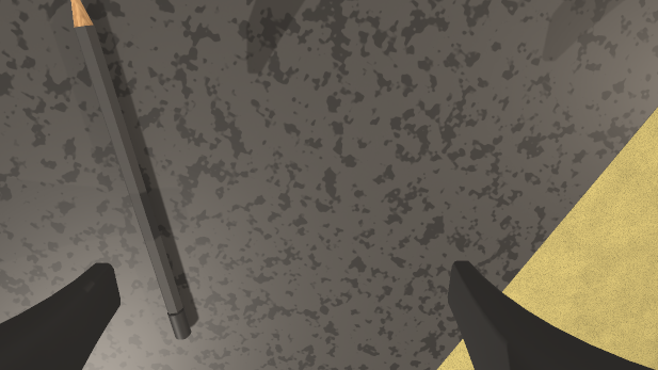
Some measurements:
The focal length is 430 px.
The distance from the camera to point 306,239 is 7 inches.
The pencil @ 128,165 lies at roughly 7 inches from the camera.
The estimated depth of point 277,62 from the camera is 6 inches.
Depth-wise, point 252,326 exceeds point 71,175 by 1 inch.
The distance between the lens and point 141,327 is 8 inches.
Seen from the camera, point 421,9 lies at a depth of 6 inches.
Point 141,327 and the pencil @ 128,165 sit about 3 inches from each other.
